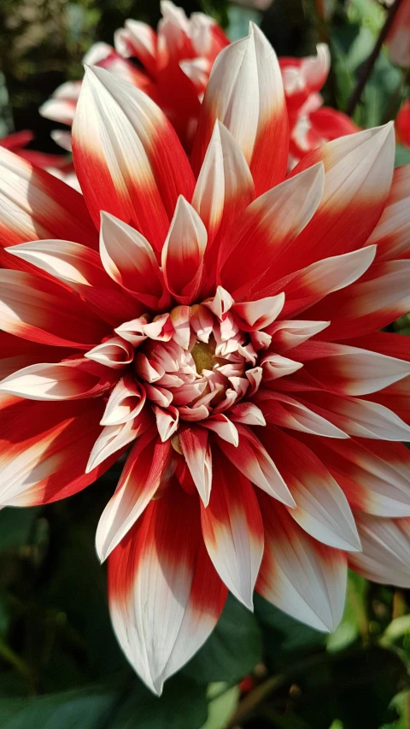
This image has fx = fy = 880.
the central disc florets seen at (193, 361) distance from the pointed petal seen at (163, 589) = 7cm
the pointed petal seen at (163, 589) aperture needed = 3cm
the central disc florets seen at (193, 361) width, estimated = 5cm
